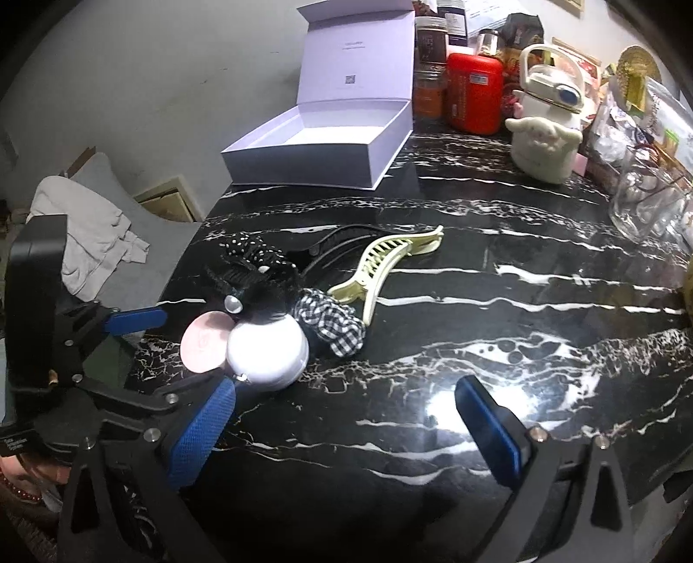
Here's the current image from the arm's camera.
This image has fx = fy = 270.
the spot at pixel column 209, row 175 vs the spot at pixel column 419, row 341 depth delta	56 cm
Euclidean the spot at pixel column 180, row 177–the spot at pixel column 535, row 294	101 cm
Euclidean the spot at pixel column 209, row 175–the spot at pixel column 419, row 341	87 cm
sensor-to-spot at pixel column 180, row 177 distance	73 cm
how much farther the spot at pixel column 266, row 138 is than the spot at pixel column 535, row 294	20 cm
